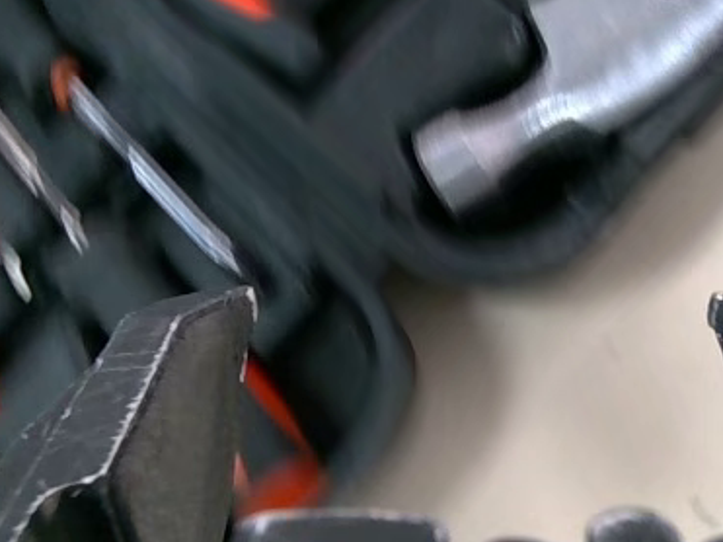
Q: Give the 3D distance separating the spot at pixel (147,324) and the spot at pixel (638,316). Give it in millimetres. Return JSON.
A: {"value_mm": 114}
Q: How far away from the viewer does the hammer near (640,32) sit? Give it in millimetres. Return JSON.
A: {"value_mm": 165}
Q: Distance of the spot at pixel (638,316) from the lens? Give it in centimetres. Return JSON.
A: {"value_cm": 16.0}
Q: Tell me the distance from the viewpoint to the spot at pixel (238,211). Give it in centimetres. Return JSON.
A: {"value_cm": 18.5}
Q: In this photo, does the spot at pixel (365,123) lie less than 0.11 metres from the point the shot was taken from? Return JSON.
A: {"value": false}
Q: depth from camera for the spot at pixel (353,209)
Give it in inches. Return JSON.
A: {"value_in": 6.7}
